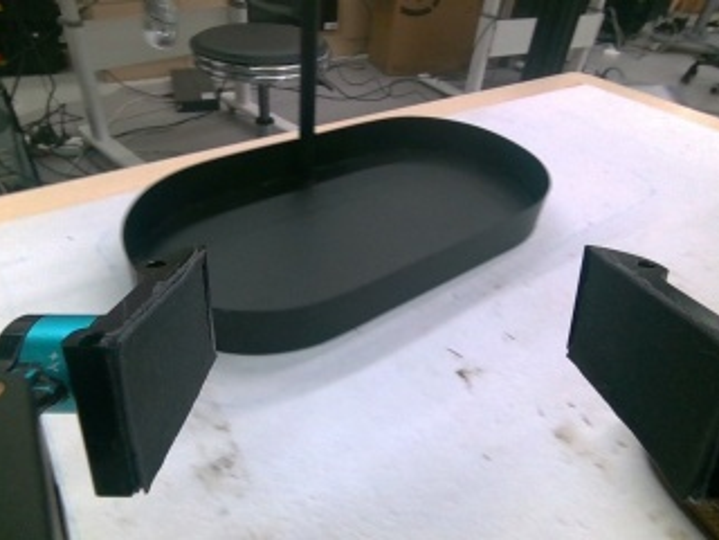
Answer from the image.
Query: Compute the depth of point x=403, y=147 in camera coordinates. Answer in metres.
Result: Around 0.418 m
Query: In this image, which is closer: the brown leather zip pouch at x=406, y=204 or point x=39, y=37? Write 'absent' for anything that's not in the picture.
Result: absent
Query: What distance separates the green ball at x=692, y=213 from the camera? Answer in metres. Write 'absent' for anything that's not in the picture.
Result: absent
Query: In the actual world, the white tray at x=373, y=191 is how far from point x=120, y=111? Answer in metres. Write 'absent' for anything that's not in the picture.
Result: absent
